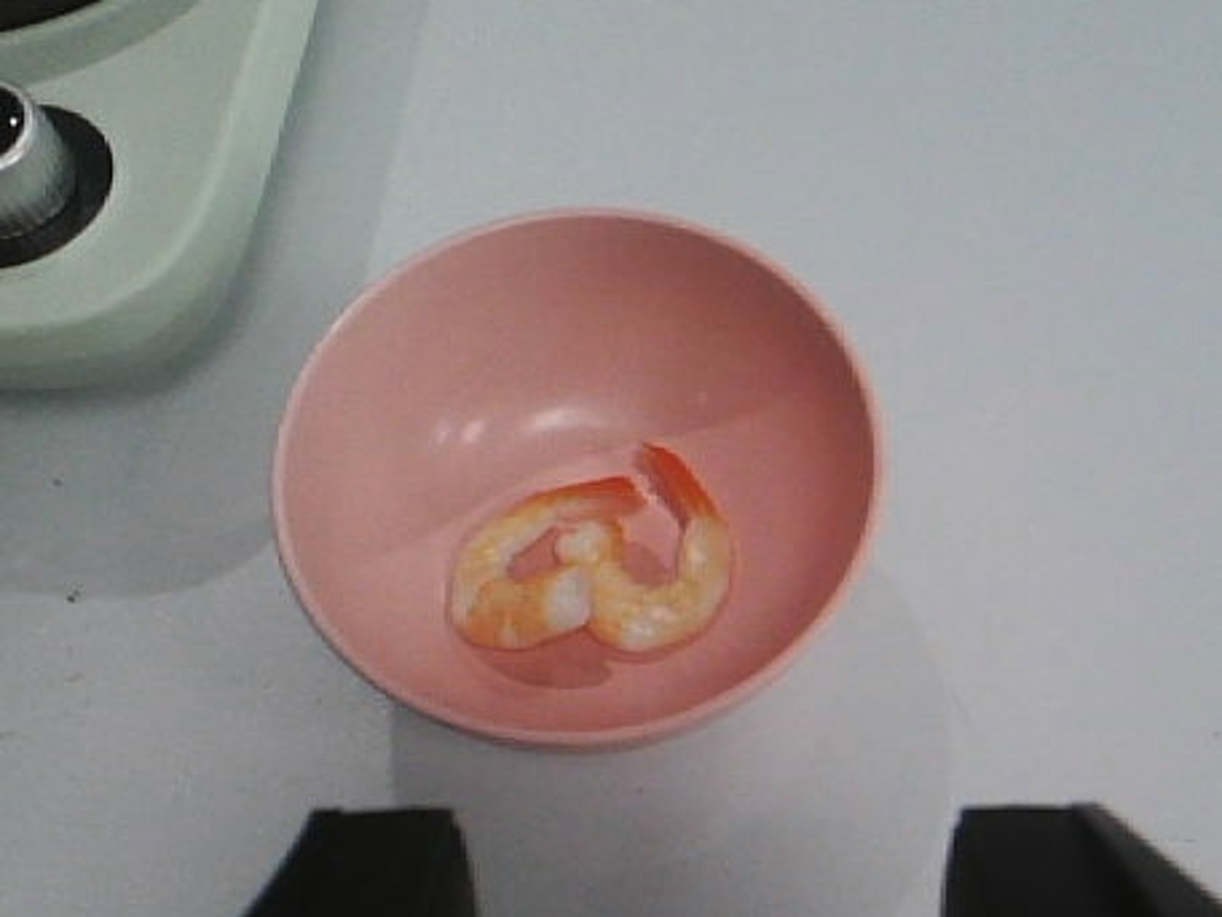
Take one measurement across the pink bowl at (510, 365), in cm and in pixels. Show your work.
Real size ~ 13.3 cm
Edges: (274, 479), (880, 479)
Apparent size = 880 - 274 = 606 px
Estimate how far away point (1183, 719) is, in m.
0.326
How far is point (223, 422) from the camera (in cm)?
36.7
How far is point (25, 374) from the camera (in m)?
0.328
